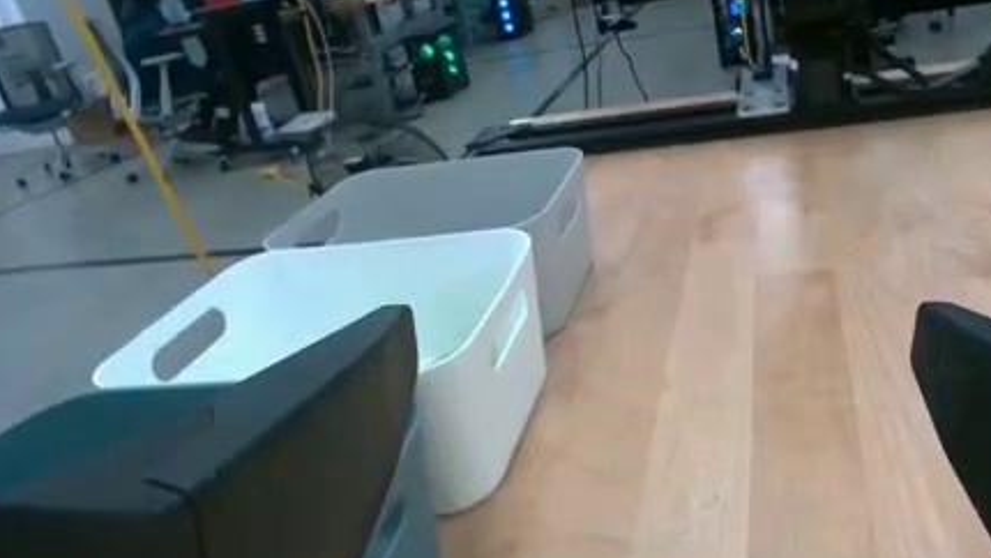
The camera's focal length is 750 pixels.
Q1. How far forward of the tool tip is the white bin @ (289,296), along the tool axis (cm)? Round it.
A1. 31

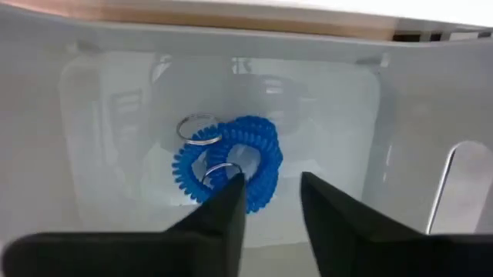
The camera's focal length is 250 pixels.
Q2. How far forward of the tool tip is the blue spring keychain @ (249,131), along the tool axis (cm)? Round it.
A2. 3

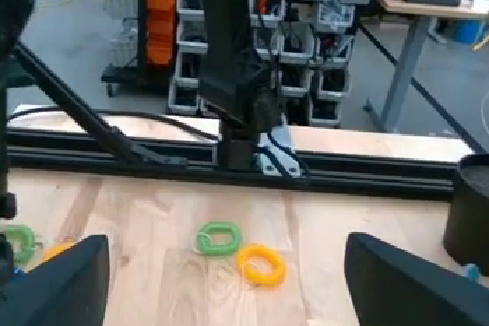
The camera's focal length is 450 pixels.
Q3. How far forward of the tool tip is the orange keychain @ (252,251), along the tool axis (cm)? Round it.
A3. 33

